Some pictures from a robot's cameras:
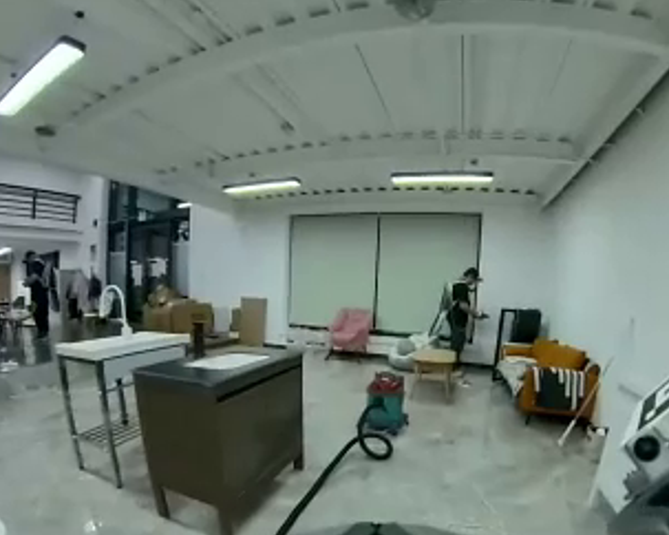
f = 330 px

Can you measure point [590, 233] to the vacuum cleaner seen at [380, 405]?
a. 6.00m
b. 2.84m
b. 2.84m
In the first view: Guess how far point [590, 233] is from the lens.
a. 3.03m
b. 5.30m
a. 3.03m
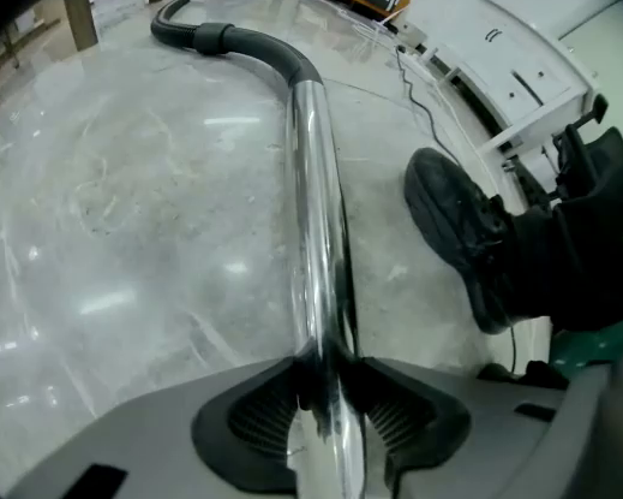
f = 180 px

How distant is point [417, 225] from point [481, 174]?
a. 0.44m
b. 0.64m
a. 0.44m
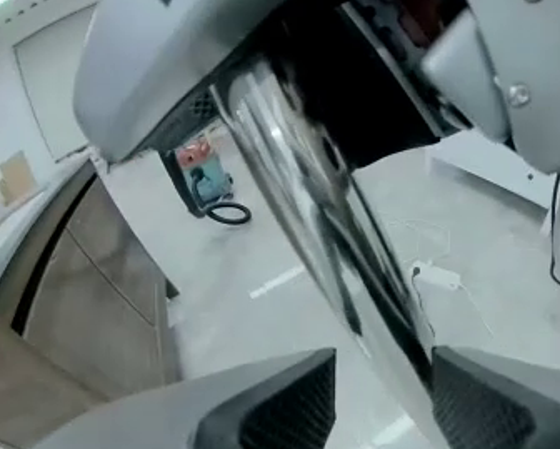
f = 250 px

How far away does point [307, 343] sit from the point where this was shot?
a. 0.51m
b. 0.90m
b. 0.90m
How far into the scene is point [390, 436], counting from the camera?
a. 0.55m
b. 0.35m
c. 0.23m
a. 0.55m
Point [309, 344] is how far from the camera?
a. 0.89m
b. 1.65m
a. 0.89m
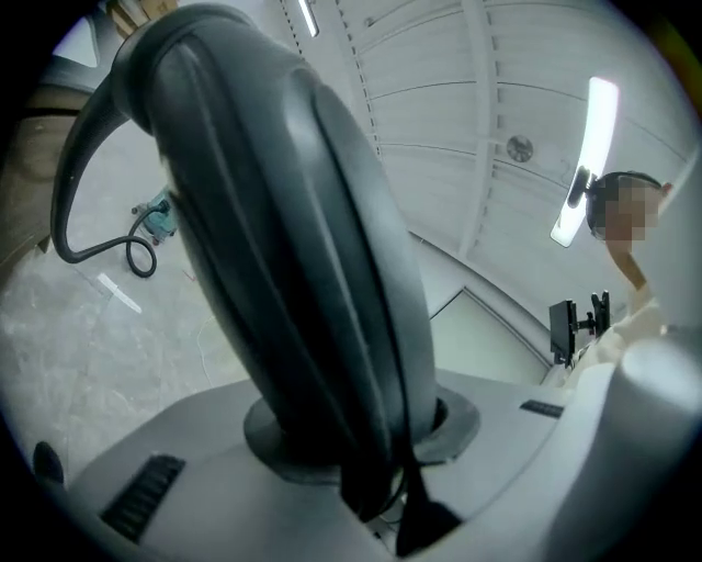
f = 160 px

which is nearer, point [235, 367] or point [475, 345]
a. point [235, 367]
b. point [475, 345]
a. point [235, 367]
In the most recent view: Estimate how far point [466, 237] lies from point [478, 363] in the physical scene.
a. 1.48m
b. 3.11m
a. 1.48m
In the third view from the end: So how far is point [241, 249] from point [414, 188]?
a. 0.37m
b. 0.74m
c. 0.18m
c. 0.18m
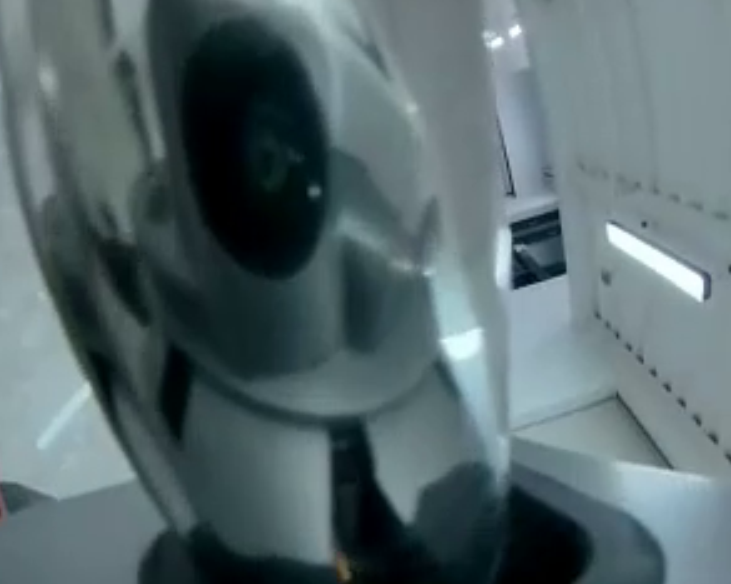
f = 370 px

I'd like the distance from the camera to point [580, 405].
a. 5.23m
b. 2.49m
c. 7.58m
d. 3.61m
d. 3.61m
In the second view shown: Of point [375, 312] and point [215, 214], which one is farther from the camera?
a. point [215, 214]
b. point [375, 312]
b. point [375, 312]
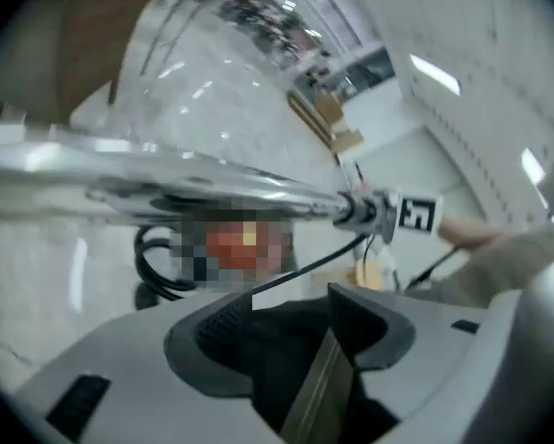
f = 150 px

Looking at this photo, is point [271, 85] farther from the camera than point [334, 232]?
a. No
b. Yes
b. Yes
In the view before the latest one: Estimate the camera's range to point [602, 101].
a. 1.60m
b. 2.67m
b. 2.67m
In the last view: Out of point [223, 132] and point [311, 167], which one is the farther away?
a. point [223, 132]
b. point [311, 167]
b. point [311, 167]
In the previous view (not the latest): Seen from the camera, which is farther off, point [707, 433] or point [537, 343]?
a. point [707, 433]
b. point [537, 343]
b. point [537, 343]
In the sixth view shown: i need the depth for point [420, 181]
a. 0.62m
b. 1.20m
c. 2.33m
c. 2.33m
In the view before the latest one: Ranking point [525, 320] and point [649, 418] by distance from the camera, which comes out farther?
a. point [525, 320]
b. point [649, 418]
a. point [525, 320]
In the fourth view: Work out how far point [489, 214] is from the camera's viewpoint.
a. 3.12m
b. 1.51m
b. 1.51m
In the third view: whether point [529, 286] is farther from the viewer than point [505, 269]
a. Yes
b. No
b. No
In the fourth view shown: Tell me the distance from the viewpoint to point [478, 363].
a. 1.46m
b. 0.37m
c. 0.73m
a. 1.46m
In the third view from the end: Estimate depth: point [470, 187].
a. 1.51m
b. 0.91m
a. 1.51m
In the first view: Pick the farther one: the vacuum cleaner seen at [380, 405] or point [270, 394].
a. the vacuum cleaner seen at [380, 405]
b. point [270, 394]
a. the vacuum cleaner seen at [380, 405]
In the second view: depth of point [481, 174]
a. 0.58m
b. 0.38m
b. 0.38m
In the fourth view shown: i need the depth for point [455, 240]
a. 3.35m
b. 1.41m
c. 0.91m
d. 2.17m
d. 2.17m
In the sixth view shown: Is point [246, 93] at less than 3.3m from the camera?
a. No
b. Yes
b. Yes
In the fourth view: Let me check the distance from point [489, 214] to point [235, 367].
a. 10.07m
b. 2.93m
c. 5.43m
b. 2.93m
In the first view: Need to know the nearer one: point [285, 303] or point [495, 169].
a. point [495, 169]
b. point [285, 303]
a. point [495, 169]
